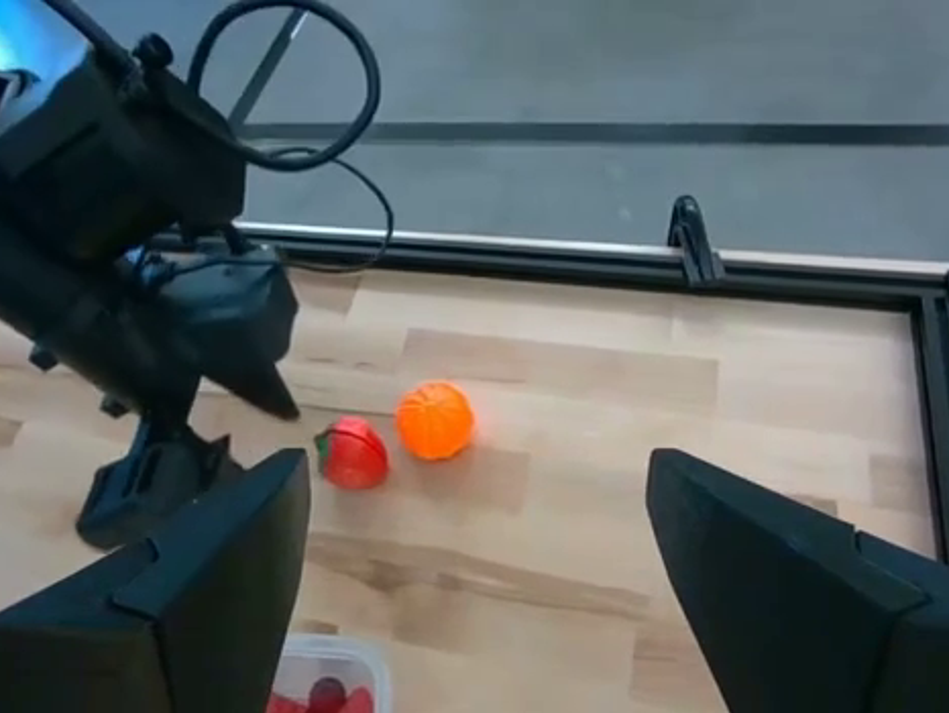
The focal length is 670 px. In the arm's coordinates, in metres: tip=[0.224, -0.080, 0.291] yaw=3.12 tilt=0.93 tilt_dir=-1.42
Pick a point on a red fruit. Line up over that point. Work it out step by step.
Red fruit: pixel (326, 699)
Spot straight below the gripper: (583, 682)
Error right in the picture ≈ -0.141 m
Error up in the picture ≈ -0.008 m
Picture right, in the arm's axes = (cos(yaw), sin(yaw)) = (cos(3.12), sin(3.12)) = (-1.000, 0.022)
Picture up, in the arm's axes = (-sin(yaw), cos(yaw)) = (-0.022, -1.000)
Move = error right × picture right + error up × picture up = -0.141 × (-1.000, 0.022) + (-0.008) × (-0.022, -1.000) = (0.141, 0.005) m
Target = tip + move = (0.224, -0.080) + (0.141, 0.005) = (0.365, -0.075) m
Distance to move = √(0.141² + 0.005²) = 0.141 m
Lined up before the move (within 0.02 m)? 0.141 ≥ 0.02, so no
